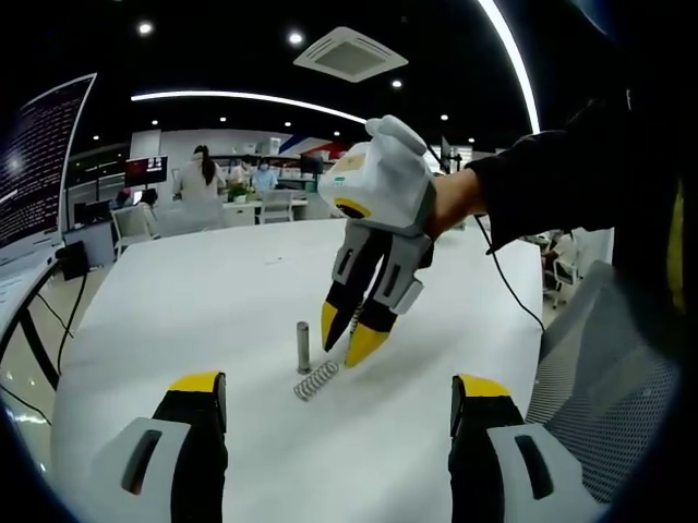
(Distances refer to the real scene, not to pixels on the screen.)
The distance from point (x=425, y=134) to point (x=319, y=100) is 2.707 m.
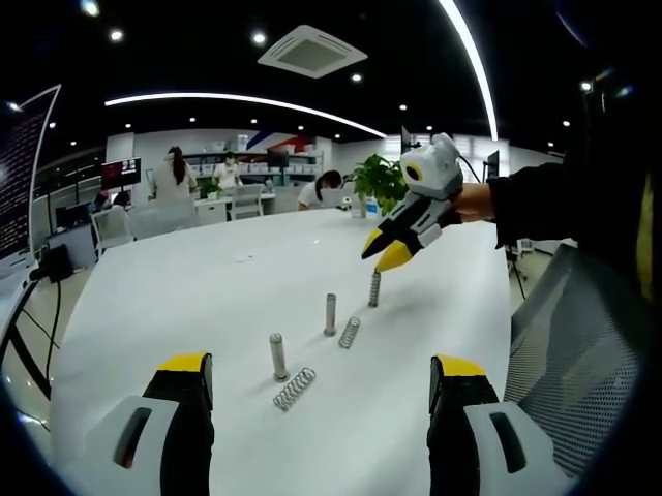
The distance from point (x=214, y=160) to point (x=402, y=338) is 6.232 m.
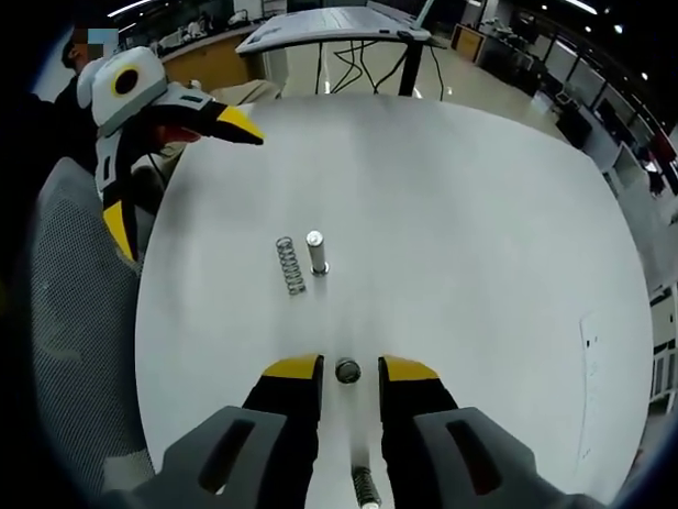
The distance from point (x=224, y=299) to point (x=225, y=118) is 0.167 m.
